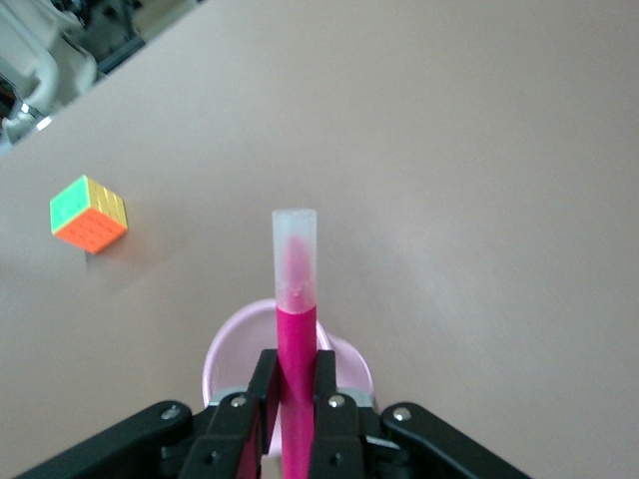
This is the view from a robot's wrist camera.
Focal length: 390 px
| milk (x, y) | Not found |
